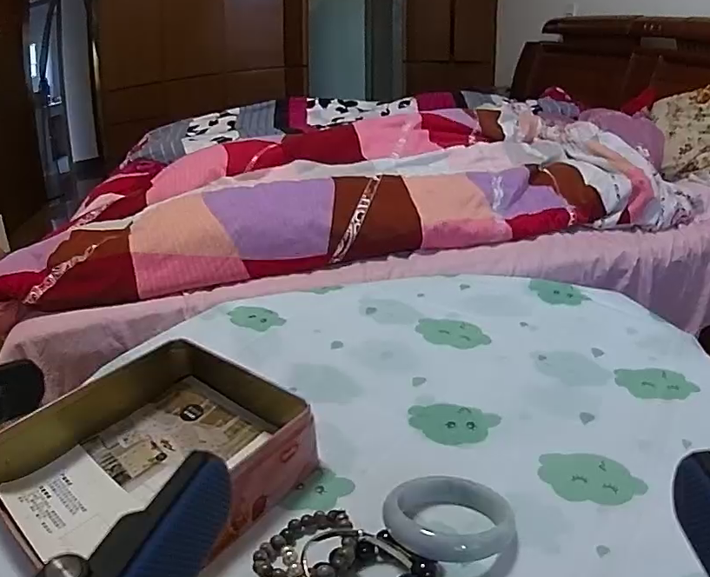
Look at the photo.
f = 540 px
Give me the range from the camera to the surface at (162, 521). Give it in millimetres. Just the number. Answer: 86
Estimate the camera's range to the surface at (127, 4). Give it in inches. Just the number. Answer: 106.4
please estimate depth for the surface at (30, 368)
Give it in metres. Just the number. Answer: 0.158
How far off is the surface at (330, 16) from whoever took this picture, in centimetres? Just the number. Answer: 368.9
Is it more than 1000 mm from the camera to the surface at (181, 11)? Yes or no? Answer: Yes.
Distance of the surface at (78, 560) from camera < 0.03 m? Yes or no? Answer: No.
